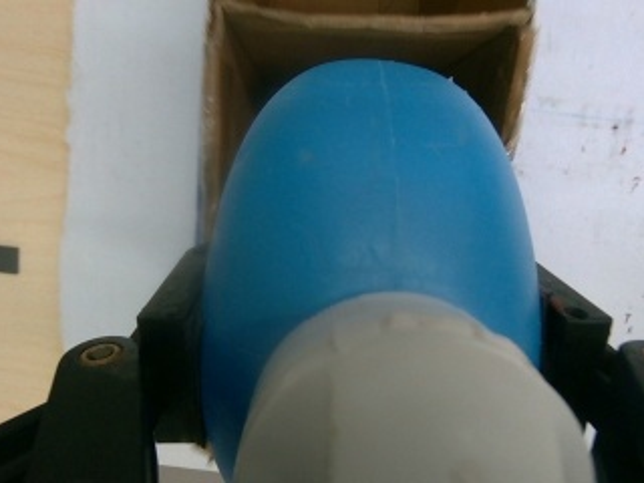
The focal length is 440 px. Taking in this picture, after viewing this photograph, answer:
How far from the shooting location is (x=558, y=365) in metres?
0.077

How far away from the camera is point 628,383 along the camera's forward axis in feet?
0.213

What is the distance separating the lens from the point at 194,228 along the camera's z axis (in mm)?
310

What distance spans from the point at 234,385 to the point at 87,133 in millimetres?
293

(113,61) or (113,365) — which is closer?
(113,365)

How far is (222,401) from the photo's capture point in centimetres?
7.1

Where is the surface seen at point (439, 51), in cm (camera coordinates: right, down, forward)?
(4.2, -6.8, 15.7)

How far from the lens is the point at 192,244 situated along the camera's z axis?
0.311m

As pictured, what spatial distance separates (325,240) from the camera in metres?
0.068

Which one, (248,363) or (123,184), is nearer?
(248,363)

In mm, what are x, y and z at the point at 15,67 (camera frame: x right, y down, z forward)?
(-217, -123, 298)

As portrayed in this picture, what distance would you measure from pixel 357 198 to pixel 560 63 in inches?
11.55

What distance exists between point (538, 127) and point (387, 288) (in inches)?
11.20

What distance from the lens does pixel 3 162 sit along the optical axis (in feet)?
1.014

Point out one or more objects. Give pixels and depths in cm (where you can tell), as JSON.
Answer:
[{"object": "blue bottle", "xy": [371, 190], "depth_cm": 7.1}, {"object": "grey-white cap", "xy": [401, 401]}, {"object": "blue cardboard box", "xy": [363, 47], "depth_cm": 15.4}]

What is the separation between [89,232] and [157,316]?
28.1 centimetres

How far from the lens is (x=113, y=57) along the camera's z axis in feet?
0.958

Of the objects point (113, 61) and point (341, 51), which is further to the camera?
point (113, 61)
